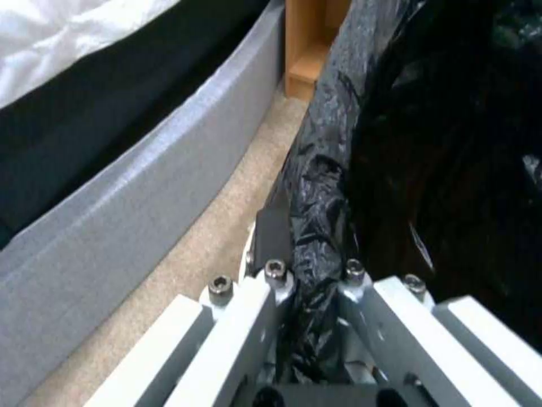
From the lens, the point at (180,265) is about 56 cm away.
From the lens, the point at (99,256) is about 45 cm away.
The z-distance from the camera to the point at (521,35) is 17 cm.
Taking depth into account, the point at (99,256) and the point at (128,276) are 7 cm apart.
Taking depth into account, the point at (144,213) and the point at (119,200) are 5 cm apart.
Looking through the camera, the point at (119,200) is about 44 cm away.
